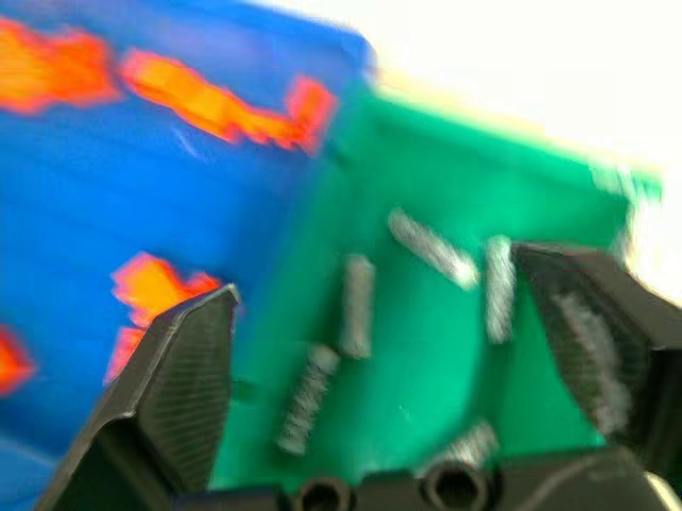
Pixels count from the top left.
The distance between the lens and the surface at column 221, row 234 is 8.7 inches.
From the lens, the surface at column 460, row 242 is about 8.6 inches away.
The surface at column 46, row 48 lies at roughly 9.4 inches from the camera.
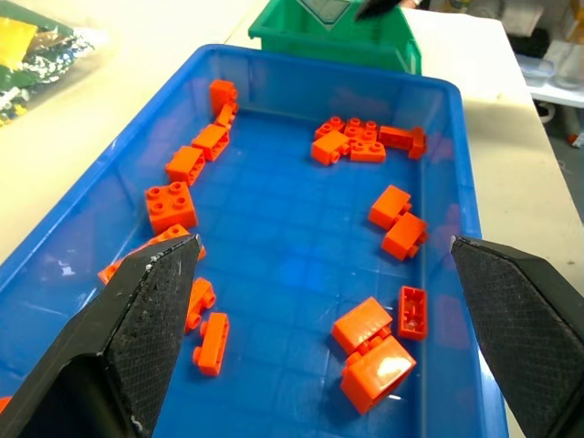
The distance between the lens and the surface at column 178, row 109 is 11.6 inches.
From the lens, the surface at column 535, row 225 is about 11.7 inches away.
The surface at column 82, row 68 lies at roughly 16.4 inches from the camera.
